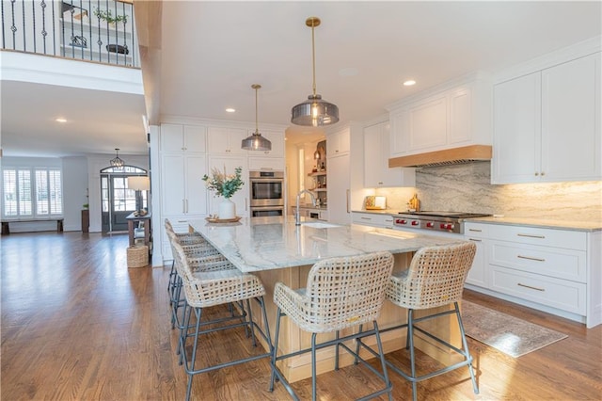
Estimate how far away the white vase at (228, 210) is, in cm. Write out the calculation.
Edge pixels: (226, 198), (226, 219)
Physical size ≈ 24.5 cm
Apparent size = 219 - 198 = 21 px
Focal length ≈ 310 px
Distance from the camera = focal length × physical size / apparent size = 310 × 24.5 / 21 = 361.7 cm
